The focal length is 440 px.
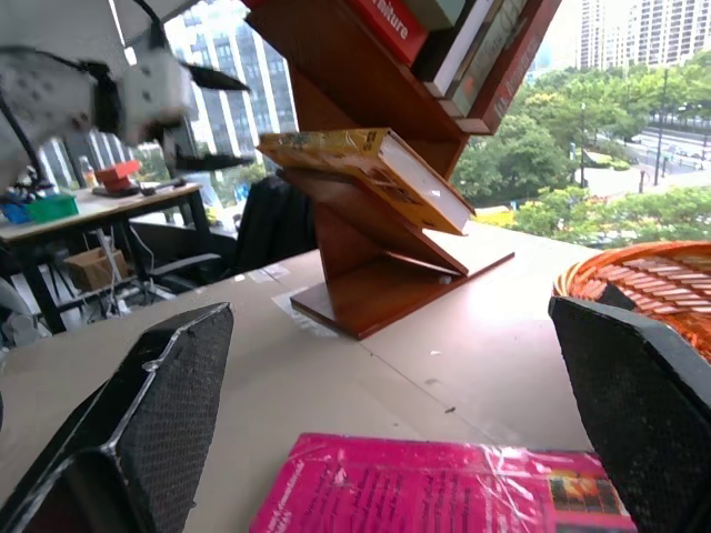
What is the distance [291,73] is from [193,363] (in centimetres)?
44.3

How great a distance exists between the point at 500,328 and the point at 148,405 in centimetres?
41.2

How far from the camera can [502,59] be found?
37.1cm

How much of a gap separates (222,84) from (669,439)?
1.355 feet

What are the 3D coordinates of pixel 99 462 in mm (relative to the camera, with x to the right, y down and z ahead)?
(-32, 25, 56)

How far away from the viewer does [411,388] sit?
14.68 inches

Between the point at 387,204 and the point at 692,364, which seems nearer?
the point at 692,364

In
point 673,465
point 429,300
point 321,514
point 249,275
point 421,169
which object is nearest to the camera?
point 673,465

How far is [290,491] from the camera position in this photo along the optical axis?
24.3 cm

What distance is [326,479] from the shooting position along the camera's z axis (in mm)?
246

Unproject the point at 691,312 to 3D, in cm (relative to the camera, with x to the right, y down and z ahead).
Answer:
(27.0, 3.7, 34.3)

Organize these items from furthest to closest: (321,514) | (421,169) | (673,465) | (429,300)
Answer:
1. (429,300)
2. (421,169)
3. (321,514)
4. (673,465)

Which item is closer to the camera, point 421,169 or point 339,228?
point 421,169

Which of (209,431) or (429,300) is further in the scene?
(429,300)

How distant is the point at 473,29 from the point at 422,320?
283mm

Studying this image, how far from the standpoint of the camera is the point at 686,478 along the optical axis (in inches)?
2.42

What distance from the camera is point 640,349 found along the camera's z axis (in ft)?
0.23

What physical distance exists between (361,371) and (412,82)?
0.859 ft

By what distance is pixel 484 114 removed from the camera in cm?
37.2

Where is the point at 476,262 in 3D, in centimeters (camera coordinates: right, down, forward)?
(17.1, -0.5, 59.5)

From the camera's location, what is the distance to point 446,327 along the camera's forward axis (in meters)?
0.46

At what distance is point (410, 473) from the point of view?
24.0 centimetres

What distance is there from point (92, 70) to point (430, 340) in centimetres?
38.6
